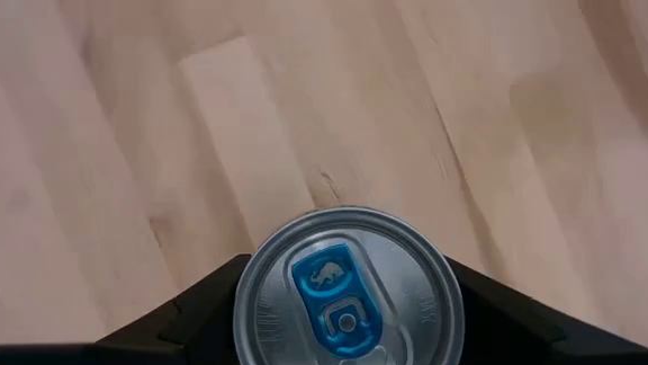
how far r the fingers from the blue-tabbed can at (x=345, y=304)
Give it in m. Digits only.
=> 0.031
